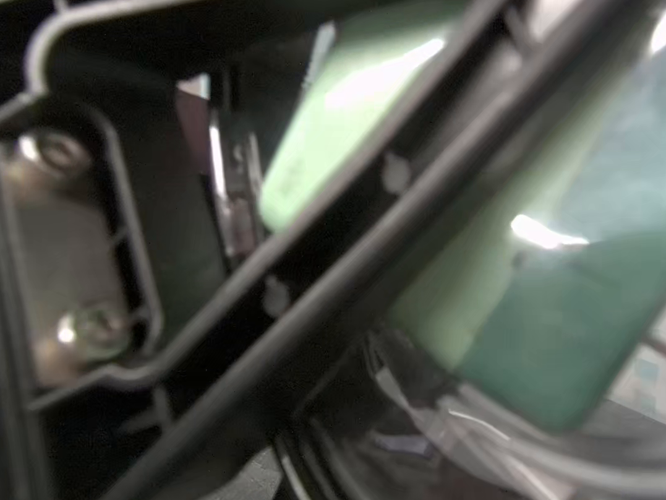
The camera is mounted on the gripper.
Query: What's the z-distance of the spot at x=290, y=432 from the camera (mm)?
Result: 54 mm
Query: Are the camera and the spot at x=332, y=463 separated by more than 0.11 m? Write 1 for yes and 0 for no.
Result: 0
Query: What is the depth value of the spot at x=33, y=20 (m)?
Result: 0.054 m
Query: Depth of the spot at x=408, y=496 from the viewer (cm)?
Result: 5.3 cm
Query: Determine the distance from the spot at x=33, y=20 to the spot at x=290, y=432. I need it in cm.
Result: 5.9 cm
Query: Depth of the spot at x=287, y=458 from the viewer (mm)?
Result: 54 mm
